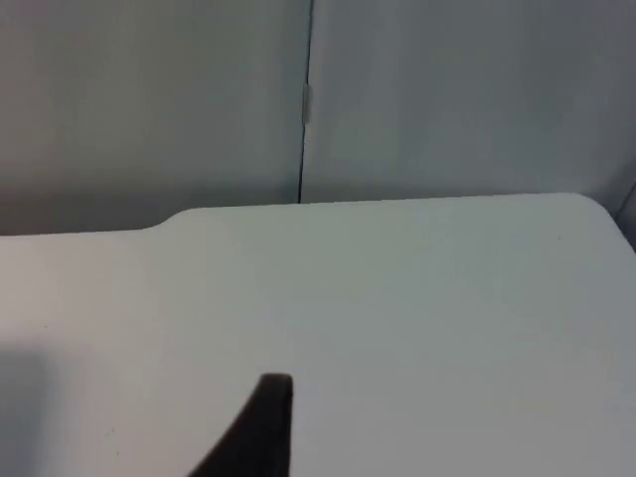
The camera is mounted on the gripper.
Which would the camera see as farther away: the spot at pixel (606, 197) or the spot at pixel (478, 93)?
the spot at pixel (606, 197)
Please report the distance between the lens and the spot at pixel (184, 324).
roughly 55.4 centimeters
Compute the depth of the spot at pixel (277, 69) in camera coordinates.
roughly 57.3 centimeters
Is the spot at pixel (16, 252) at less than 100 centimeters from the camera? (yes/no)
yes
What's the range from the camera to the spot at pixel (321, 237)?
roughly 64.3 centimeters
